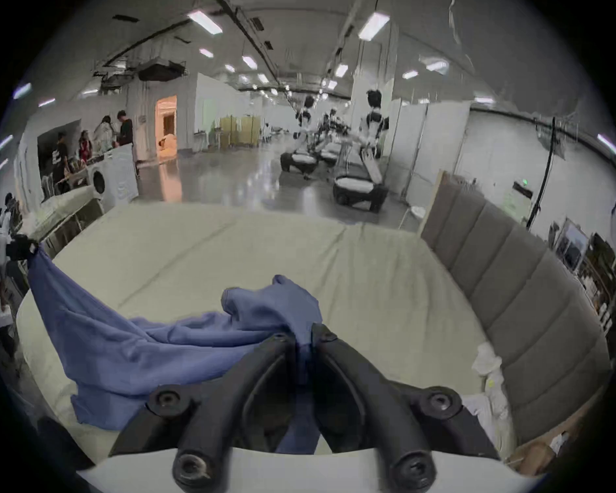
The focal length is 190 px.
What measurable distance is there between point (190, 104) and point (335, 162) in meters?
5.469

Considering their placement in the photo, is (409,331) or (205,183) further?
(205,183)

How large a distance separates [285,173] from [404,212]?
93.40 inches

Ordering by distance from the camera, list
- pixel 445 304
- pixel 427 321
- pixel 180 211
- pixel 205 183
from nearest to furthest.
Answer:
1. pixel 427 321
2. pixel 445 304
3. pixel 180 211
4. pixel 205 183

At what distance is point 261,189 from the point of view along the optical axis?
8.676ft

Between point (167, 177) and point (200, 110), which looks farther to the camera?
point (200, 110)

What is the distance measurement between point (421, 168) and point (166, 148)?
8112 millimetres

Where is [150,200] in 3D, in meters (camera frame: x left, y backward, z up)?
(2.319, -2.043, 0.692)

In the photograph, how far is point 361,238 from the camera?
813 millimetres

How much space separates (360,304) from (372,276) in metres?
0.139

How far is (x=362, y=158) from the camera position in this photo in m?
2.146

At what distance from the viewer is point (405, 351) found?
1.239 feet

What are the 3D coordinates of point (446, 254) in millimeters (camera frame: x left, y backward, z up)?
(-627, -688, -36)

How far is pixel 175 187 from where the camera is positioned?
2548 mm

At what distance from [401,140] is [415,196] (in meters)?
1.275

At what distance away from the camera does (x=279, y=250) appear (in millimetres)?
660

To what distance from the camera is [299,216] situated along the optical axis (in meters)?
0.912

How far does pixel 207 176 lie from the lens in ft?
10.172

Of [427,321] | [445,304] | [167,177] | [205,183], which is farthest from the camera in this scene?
[167,177]

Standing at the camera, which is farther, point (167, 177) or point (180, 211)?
point (167, 177)

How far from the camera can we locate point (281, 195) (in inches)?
98.29

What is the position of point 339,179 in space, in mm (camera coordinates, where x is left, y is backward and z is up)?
(-417, -2307, 874)

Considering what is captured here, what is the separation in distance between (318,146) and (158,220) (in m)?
4.370
